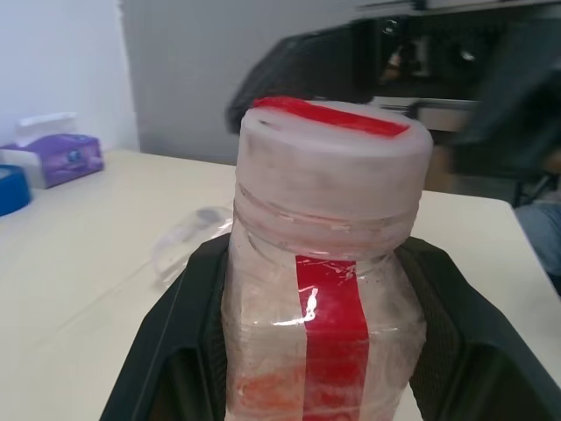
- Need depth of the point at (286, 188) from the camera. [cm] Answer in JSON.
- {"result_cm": 6.1}
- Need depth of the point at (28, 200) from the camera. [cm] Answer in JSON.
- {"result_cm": 49.1}
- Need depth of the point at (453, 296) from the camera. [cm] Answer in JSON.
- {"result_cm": 6.5}
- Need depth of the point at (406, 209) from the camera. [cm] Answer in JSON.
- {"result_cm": 6.4}
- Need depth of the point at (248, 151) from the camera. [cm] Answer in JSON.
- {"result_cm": 6.4}
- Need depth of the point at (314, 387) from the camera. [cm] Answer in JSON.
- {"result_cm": 6.5}
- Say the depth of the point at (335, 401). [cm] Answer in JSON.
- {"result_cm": 6.7}
